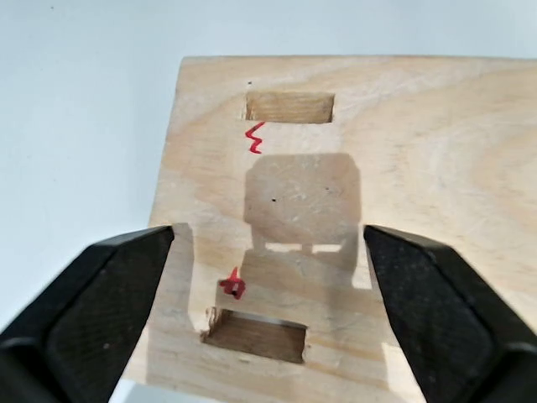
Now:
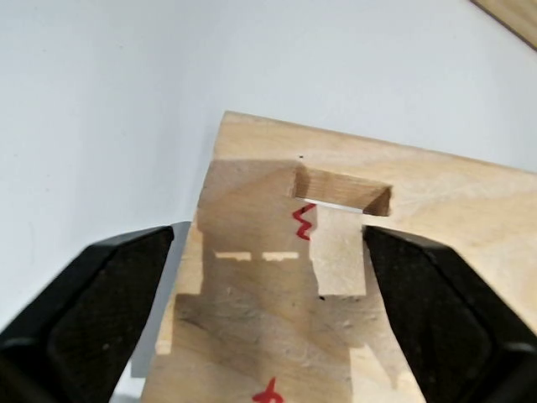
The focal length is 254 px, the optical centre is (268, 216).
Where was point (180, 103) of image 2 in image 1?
[149, 78]
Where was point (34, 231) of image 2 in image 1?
[49, 209]
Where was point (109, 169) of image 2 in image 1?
[98, 148]
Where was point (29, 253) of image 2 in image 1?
[47, 228]
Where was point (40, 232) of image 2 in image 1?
[53, 209]
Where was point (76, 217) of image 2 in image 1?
[78, 193]
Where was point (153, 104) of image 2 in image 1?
[127, 85]
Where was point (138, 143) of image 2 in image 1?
[119, 122]
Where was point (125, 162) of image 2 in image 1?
[110, 140]
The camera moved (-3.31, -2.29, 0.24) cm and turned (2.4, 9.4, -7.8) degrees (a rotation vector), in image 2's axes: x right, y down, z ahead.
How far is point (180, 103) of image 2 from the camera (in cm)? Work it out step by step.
Same point in image 1: (149, 78)
Lens distortion: small
With the camera's turn undone = (149, 78) rotated by (-2.4, -9.4, 7.8) degrees = (119, 61)
Parallax in x = 119 - 180 = -61 px
Pixels from centre = 119 - 268 = -149 px
Depth = (focal length * move right - pixels from centre * move ahead) / parallax = (254 * (-3.31) - (-149) * 0.24) / (-61) = (-840.74 - (-35.76)) / (-61) = -804.98 / (-61) = 13.2 cm
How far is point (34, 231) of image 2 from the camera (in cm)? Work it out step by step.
Same point in image 1: (49, 209)
Lens distortion: small
With the camera's turn undone = (49, 209) rotated by (-2.4, -9.4, 7.8) degrees = (-32, 181)
Parallax in x = -32 - 34 = -66 px
Pixels from centre = -32 - 268 = -300 px
Depth = (focal length * move right - pixels from centre * move ahead) / parallax = (254 * (-3.31) - (-300) * 0.24) / (-66) = (-840.74 - (-72)) / (-66) = -768.74 / (-66) = 11.6 cm
